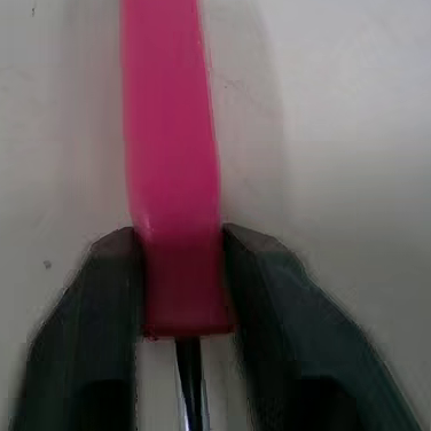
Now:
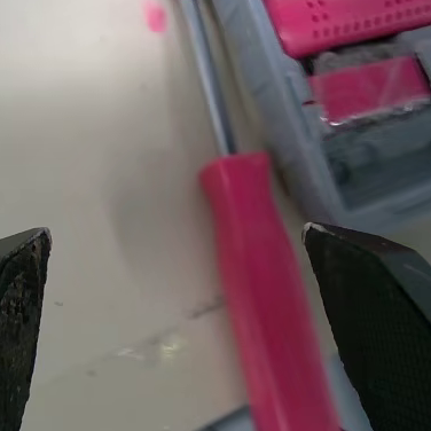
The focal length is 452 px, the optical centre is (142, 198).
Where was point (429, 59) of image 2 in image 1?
out of view
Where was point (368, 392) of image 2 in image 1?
on the gripper
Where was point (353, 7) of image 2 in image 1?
out of view
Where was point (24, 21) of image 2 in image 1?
[386, 120]
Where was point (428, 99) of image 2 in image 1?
out of view
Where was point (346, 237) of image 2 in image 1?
on the gripper
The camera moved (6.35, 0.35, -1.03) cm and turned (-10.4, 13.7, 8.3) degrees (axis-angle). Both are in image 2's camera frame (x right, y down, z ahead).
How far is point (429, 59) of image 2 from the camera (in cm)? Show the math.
Same point in image 1: out of view, so can't triangulate
Depth by eye ~ 15.1 cm
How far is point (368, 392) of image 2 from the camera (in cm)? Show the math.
Same point in image 1: it moves with the camera, so can't triangulate
Depth by eye ~ 7.7 cm
